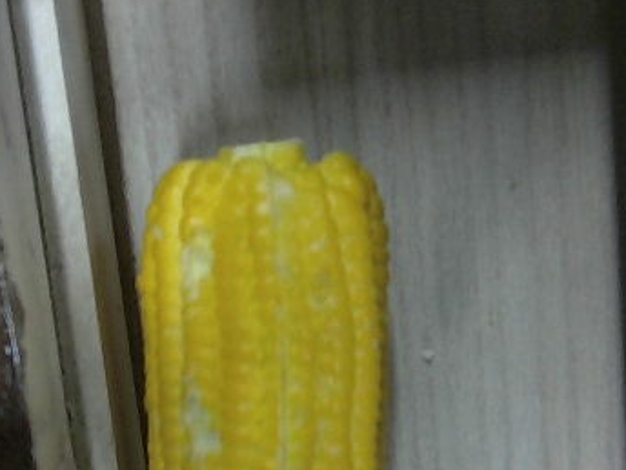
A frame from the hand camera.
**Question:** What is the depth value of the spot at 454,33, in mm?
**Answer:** Looks like 223 mm.

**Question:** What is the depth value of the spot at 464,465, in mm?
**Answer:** Looks like 236 mm.

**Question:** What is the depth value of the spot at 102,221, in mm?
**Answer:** Looks like 198 mm.

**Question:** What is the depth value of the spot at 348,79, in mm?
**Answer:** Looks like 221 mm.

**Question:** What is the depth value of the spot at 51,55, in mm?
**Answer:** Looks like 172 mm.

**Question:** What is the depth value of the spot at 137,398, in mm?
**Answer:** Looks like 205 mm.

